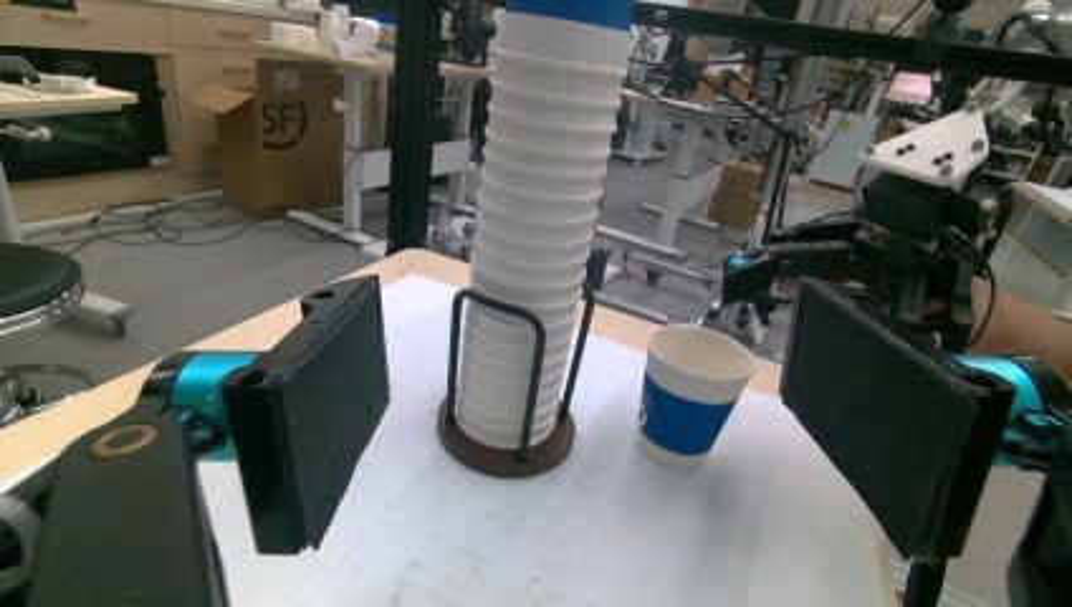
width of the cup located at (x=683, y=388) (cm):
6.4
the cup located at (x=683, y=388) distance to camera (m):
0.384
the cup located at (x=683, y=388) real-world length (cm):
11.2
